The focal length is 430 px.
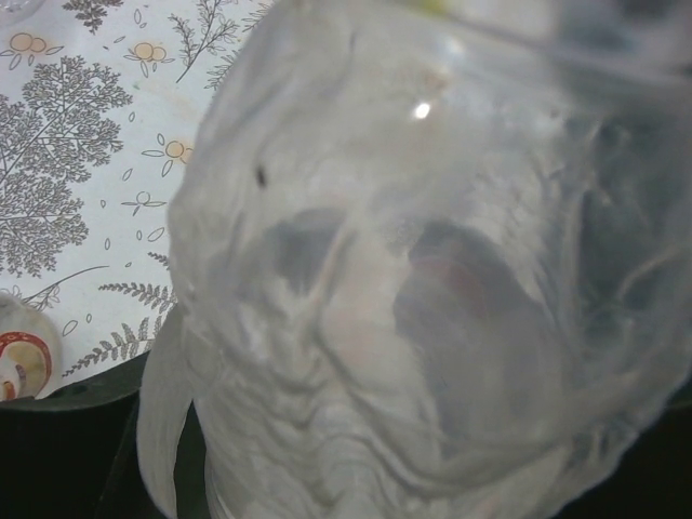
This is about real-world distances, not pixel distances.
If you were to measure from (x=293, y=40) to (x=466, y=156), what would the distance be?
13.0 centimetres

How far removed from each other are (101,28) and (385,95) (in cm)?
16.6

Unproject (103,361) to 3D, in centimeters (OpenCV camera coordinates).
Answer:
(-11.2, 4.7, 20.1)

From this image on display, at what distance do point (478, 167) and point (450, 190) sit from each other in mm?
25

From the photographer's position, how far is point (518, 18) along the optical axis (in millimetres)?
279

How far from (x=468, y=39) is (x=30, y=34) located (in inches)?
10.04

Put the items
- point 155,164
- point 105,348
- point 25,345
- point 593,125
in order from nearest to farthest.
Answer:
1. point 25,345
2. point 105,348
3. point 155,164
4. point 593,125

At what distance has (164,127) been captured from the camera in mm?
229

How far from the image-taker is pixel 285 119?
0.816 ft

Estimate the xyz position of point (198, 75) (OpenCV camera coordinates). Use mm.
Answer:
(-79, -107, 239)

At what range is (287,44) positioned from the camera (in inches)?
10.41

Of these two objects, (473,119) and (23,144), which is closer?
(23,144)

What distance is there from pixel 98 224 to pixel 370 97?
0.561ft

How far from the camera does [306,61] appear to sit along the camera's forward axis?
0.861ft

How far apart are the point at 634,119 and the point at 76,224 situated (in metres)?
0.33

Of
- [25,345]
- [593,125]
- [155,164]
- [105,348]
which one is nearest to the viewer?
[25,345]

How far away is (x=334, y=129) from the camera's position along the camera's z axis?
0.837 ft

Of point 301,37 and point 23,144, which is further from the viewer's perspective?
point 301,37

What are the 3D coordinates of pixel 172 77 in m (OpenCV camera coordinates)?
(-0.093, -0.104, 0.236)

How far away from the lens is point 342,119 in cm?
25.8

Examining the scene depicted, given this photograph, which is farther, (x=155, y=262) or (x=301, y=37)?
(x=301, y=37)

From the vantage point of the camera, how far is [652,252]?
232 mm

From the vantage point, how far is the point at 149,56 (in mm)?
235
